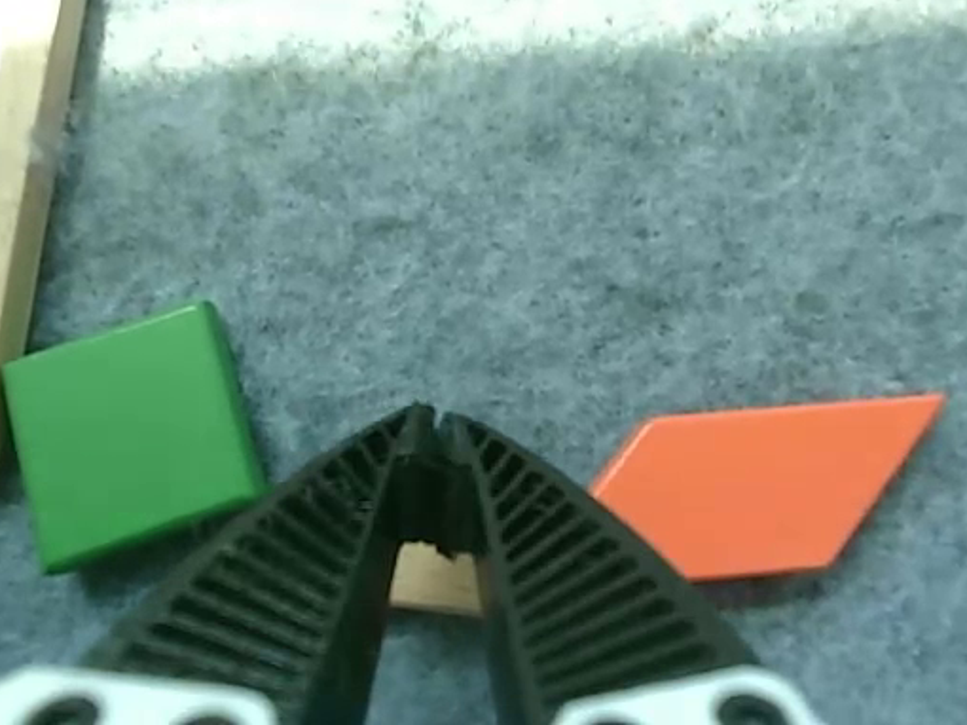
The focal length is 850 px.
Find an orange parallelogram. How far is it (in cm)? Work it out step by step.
Location: (765, 481)
Edges: (764, 408), (779, 574)
Span in pixels = sqrt((779 - 764)^2 + (574 - 408)^2) = 167 px
Actual span ≈ 2.5 cm
Distance = focal length * actual span / span in pixels = 850 * 2.5 / 167 = 12.7 cm
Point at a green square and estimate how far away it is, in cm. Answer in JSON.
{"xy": [129, 433], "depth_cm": 13.6}
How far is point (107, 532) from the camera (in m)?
0.132
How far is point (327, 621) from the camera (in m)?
0.086
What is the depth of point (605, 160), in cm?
15.7
